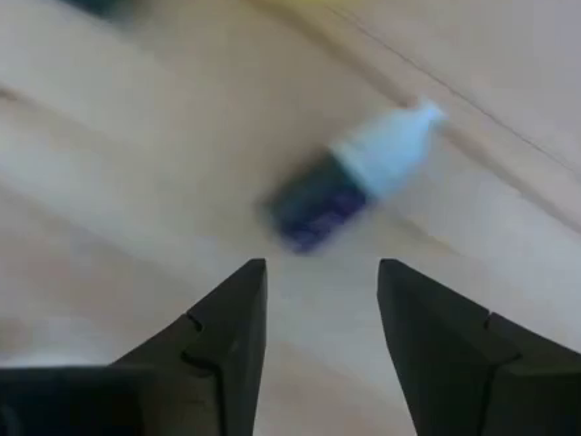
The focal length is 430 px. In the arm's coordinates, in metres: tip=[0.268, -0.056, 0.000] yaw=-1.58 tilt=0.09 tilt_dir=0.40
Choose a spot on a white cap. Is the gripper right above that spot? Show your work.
White cap: at (387, 150)
Going straight down, the gripper lands at: (320, 253)
Offset right in the picture ~ 0.018 m
Offset up in the picture ~ 0.030 m
Picture right, in the arm's axes = (cos(yaw), sin(yaw)) = (cos(-1.58), sin(-1.58)) = (-0.009, -1.000)
Picture up, in the arm's axes = (-sin(yaw), cos(yaw)) = (1.000, -0.009)
Move = offset right * picture right + offset up * picture up = 0.018 * (-0.009, -1.000) + 0.030 * (1.000, -0.009) = (0.030, -0.018) m
New position = tip + move = (0.268, -0.056) + (0.030, -0.018) = (0.298, -0.074) m
Distance to move = sqrt(0.030**2 + (-0.018)**2) = 0.035 m
Lined up (within 0.02 m)? 0.035 >= 0.02, so no
